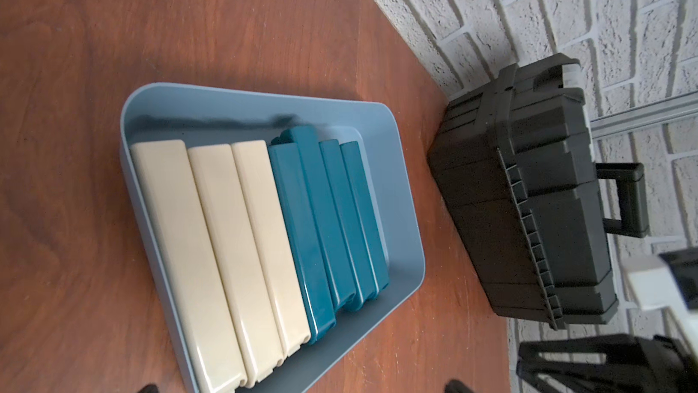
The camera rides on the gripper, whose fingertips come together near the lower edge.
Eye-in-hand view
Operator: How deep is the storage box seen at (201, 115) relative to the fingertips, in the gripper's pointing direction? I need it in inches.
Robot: The storage box seen at (201, 115): 5.6 in.
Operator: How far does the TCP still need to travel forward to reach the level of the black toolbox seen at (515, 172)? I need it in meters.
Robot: I'd say 0.313 m.
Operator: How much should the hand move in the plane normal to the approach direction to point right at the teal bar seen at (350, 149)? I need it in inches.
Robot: In the gripper's frame, pointing the fingers straight at the teal bar seen at (350, 149) calls for a shift of 1.5 in to the right and 1.1 in up.
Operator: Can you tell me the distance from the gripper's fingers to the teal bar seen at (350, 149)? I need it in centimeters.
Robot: Around 20.4 cm to the teal bar seen at (350, 149).
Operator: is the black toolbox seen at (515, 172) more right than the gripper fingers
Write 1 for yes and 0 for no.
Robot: 1
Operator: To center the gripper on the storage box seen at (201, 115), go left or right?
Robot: Left.
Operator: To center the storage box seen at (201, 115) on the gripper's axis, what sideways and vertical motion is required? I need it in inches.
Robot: Aligning the claw with the storage box seen at (201, 115) in the tool frame takes 2.8 in to the left and 2.4 in up.
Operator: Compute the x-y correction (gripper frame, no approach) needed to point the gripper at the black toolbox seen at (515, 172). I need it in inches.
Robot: Aligning the claw with the black toolbox seen at (515, 172) in the tool frame takes 11.1 in to the right and 1.1 in down.
